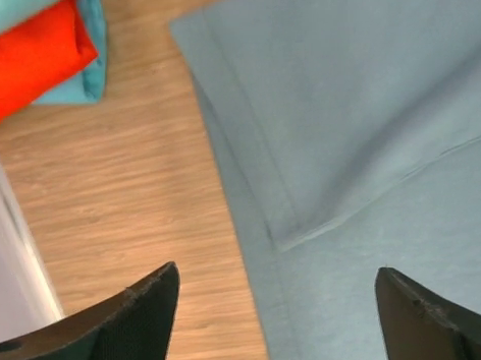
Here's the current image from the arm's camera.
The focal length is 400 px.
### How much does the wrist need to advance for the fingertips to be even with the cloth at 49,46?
12.8 cm

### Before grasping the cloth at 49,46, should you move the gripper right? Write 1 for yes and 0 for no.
0

